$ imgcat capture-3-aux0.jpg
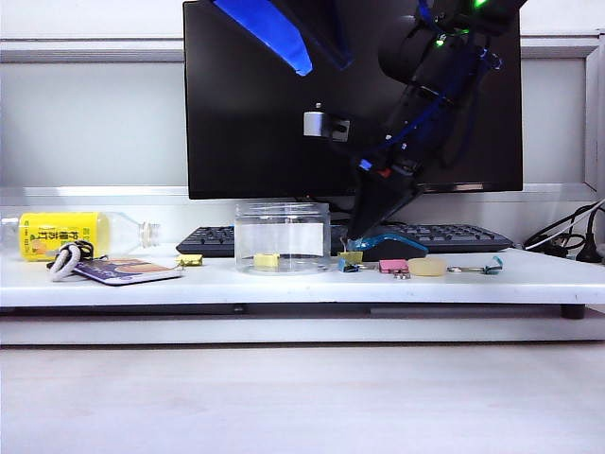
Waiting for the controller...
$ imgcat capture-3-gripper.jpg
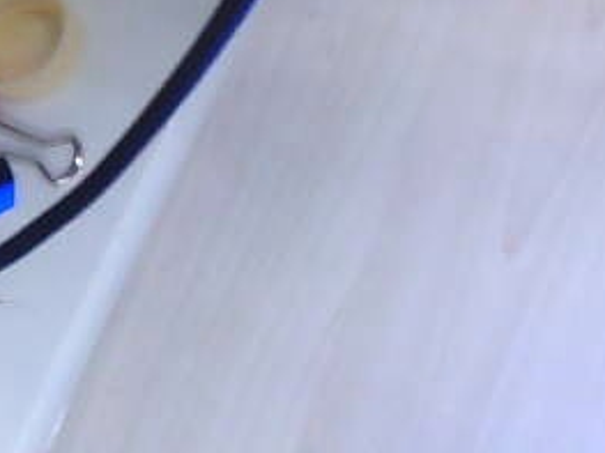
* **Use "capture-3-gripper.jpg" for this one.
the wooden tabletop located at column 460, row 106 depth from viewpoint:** 13.1 inches.
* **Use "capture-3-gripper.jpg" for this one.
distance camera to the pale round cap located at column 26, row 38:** 11.3 inches.
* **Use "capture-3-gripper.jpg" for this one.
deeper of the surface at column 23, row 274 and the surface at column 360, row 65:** The surface at column 360, row 65.
